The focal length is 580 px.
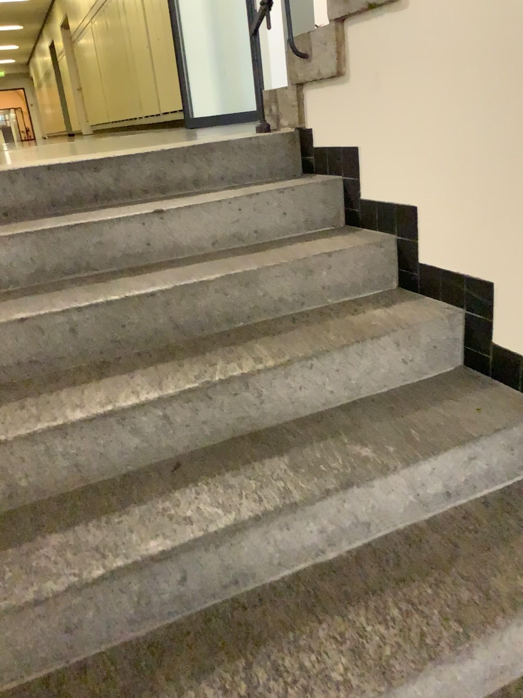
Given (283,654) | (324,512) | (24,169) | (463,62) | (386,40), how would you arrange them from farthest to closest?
(24,169) > (386,40) > (463,62) > (324,512) > (283,654)

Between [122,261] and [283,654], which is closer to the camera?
[283,654]

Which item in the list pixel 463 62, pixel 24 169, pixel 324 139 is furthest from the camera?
pixel 324 139

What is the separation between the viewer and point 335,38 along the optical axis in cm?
181

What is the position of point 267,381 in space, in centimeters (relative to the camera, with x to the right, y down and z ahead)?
(2, 10, 139)

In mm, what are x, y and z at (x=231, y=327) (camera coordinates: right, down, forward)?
(-80, -40, 1623)

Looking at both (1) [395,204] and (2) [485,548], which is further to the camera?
(1) [395,204]

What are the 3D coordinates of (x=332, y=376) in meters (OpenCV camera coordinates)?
(0.18, 0.09, 1.45)

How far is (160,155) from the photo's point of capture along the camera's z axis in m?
2.04

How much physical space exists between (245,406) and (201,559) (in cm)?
39

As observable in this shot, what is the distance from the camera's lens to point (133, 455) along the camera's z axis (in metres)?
1.30

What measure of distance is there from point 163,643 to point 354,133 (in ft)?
5.00

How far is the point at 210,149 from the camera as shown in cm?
206

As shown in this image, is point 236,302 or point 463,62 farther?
point 236,302

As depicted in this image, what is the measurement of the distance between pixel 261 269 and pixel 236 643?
37.6 inches

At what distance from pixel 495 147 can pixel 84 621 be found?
1301 millimetres

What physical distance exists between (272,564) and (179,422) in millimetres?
371

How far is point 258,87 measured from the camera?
2.28 m

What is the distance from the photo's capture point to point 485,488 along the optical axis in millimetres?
1347

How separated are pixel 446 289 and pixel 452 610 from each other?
86 cm

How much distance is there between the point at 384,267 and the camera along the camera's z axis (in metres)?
1.78

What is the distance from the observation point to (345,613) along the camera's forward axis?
3.52 ft

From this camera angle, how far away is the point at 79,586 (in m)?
1.01
